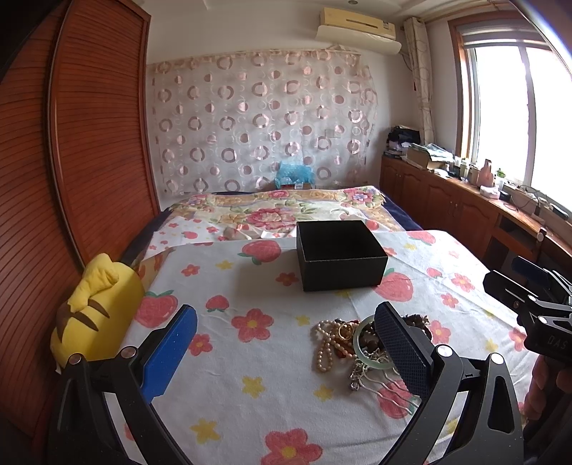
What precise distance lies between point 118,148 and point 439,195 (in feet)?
6.83

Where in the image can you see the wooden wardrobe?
[72,161]

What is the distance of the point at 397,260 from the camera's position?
1.270 feet

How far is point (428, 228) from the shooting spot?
1.54 m

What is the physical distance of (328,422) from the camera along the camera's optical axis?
0.16m

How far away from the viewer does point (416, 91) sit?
1532 mm

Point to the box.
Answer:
[340, 254]

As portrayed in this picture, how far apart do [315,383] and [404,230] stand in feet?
3.58

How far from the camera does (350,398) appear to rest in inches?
7.07

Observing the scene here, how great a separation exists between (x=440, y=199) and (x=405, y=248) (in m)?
1.37

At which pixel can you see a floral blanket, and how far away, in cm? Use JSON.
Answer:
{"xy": [286, 211], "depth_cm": 130.2}

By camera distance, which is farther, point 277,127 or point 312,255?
point 277,127

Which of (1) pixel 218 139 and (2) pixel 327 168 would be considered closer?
(1) pixel 218 139

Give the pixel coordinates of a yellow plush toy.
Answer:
[93, 311]

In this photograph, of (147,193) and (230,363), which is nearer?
(230,363)

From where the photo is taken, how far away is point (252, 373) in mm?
212

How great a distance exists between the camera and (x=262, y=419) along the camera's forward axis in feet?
0.54

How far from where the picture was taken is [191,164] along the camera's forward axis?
1.96 meters

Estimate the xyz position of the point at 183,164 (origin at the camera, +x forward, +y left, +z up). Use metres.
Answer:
(1.941, 1.032, 0.793)

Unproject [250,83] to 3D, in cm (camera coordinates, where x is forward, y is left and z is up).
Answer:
(163.8, 33.4, 149.5)

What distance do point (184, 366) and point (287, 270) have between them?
22.6cm
